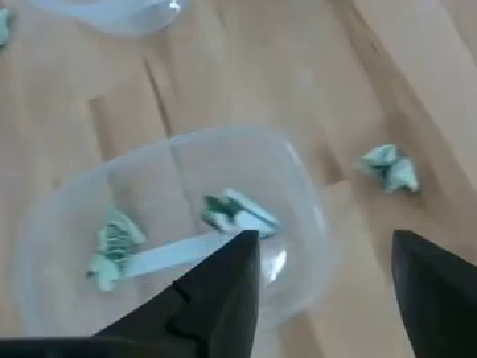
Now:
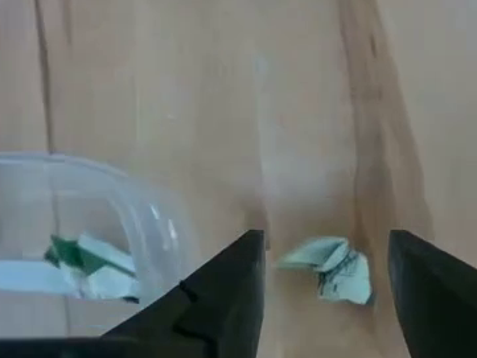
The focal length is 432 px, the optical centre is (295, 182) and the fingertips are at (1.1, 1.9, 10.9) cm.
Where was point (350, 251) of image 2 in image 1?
[398, 154]
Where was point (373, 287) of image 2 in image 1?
[418, 180]
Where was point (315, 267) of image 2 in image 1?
[378, 167]
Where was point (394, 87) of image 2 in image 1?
[393, 66]
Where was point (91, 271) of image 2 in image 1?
[235, 214]
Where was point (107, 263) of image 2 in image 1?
[244, 207]
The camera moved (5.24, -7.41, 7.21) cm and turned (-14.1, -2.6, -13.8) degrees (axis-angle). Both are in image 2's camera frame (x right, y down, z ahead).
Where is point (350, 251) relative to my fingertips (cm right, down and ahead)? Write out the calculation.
Same point in image 1: (398, 154)
Lens distortion: small
Corrected for the turn = (398, 154) rotated by (14.1, 2.6, 13.8) degrees = (441, 73)
Parallax in y = 73 - 251 = -178 px
Pixels from centre = 73 - 182 = -109 px
Depth = (focal length · move down - pixels from centre · move ahead) / parallax = (432 · (-7.41) - (-109) · 7.21) / (-178) = (-3201.12 - (-785.89)) / (-178) = -2415.23 / (-178) = 13.6 cm
Right of the camera = (x - centre x) · depth / focal length = (350 - 295) · 13.6 / 432 = 1.7 cm
Down from the camera = (y - centre y) · depth / focal length = (251 - 182) · 13.6 / 432 = 2.2 cm
Offset = (right, down, depth) - fingertips = (1.7, 2.2, 13.6) - (1.1, 1.9, 10.9) = (0.6, 0.3, 2.7) cm
Between the fingers? no
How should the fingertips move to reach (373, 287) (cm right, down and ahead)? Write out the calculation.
Same point in image 1: (418, 180)
Lens distortion: small
Corrected for the turn = (418, 180) rotated by (14.1, 2.6, 13.8) degrees = (452, 105)
Parallax in y = 105 - 287 = -182 px
Pixels from centre = 105 - 182 = -77 px
Depth = (focal length · move down - pixels from centre · move ahead) / parallax = (432 · (-7.41) - (-77) · 7.21) / (-182) = (-3201.12 - (-555.17)) / (-182) = -2645.95 / (-182) = 14.5 cm
Right of the camera = (x - centre x) · depth / focal length = (373 - 295) · 14.5 / 432 = 2.6 cm
Down from the camera = (y - centre y) · depth / focal length = (287 - 182) · 14.5 / 432 = 3.5 cm
Offset = (right, down, depth) - fingertips = (2.6, 3.5, 14.5) - (1.1, 1.9, 10.9) = (1.5, 1.6, 3.6) cm
Between the fingers? no
